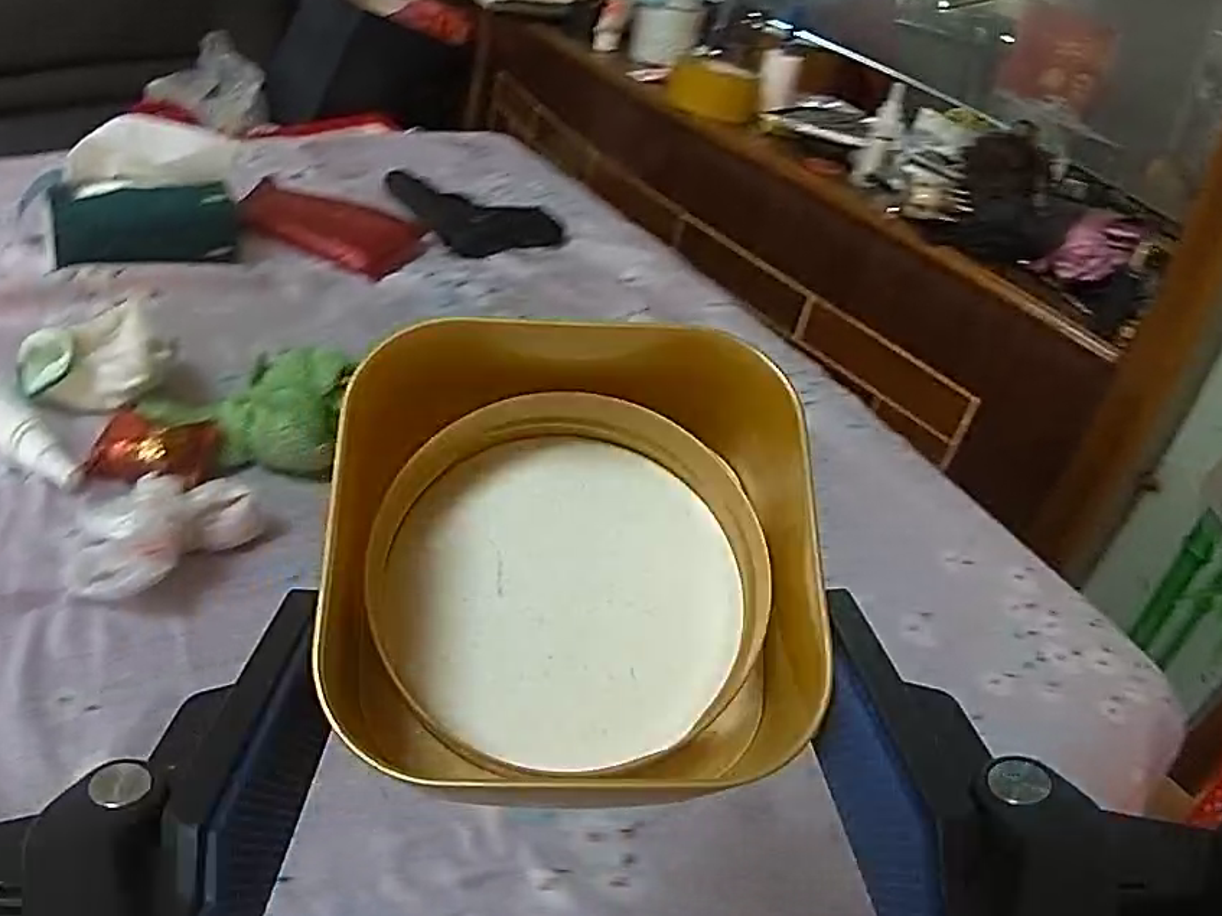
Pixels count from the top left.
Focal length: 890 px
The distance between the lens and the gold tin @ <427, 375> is 12 cm.
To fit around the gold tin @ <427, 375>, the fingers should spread 6 cm.
